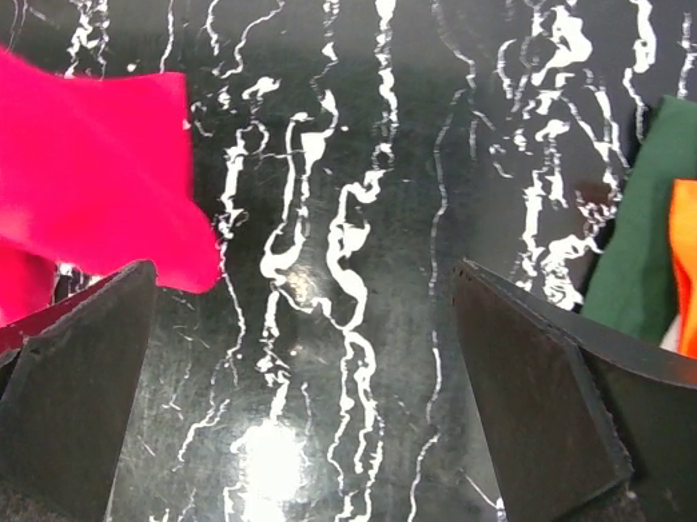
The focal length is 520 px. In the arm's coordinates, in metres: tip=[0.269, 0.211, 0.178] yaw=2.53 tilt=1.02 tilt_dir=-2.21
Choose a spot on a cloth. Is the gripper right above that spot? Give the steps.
Cloth: pixel (630, 295)
Spot straight below the gripper: (290, 281)
Gap right in the image ≈ 0.211 m
Gap up in the image ≈ -0.012 m
Image right, in the arm's axes = (cos(yaw), sin(yaw)) = (cos(2.53), sin(2.53)) = (-0.819, 0.574)
Image up, in the arm's axes = (-sin(yaw), cos(yaw)) = (-0.574, -0.819)
Move = gap right × image right + gap up × image up = 0.211 × (-0.819, 0.574) + (-0.012) × (-0.574, -0.819) = (-0.166, 0.131) m
Goal = tip + move = (0.269, 0.211) + (-0.166, 0.131) = (0.103, 0.342) m
Length of the move = √((-0.166)² + 0.131²) = 0.211 m
Lined up (within 0.02 m)? 0.211 ≥ 0.02, so no
